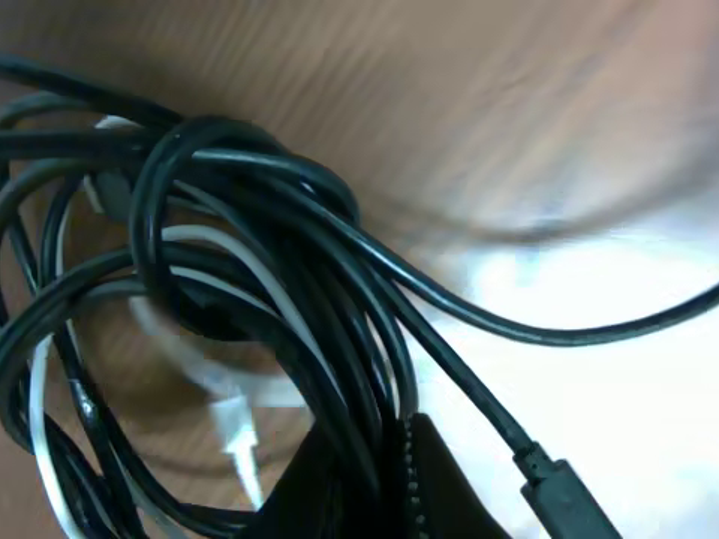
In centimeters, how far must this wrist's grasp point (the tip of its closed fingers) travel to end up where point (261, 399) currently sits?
8.7

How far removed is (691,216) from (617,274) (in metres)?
0.030

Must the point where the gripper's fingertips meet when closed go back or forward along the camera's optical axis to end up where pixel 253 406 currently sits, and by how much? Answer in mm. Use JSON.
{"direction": "forward", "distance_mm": 79}

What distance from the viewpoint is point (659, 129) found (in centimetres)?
15.1

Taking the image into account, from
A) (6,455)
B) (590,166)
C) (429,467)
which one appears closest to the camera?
(429,467)

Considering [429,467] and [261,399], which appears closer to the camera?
[429,467]

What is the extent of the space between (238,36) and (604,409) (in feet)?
0.575

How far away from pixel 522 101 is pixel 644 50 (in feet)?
0.133

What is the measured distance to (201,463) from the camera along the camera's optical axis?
18.1 centimetres

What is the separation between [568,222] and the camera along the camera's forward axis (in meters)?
0.157

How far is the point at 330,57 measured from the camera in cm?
15.4

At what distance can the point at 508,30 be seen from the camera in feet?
0.488

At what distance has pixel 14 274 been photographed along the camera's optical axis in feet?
0.564

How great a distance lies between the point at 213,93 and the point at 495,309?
11.7 centimetres

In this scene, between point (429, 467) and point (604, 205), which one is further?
point (604, 205)

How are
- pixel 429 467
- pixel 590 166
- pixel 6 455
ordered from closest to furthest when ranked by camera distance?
1. pixel 429 467
2. pixel 590 166
3. pixel 6 455

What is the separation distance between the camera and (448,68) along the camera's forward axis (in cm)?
15.2

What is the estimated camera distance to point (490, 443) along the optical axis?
0.172m

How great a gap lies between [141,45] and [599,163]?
0.498ft

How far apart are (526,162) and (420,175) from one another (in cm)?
3.4

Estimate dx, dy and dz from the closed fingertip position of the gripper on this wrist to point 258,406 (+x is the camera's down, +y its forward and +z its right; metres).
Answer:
(0.015, 0.079, -0.038)

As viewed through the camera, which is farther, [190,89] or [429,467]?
[190,89]

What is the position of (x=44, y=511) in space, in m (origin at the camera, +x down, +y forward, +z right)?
(0.092, 0.187, -0.120)

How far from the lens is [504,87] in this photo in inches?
5.97

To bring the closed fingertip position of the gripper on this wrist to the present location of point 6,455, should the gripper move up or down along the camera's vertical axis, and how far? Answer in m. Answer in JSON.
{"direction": "down", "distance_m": 0.036}

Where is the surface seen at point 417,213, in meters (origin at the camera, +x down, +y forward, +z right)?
(-0.018, 0.160, 0.019)

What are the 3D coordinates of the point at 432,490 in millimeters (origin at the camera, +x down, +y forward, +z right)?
(30, 65, 10)
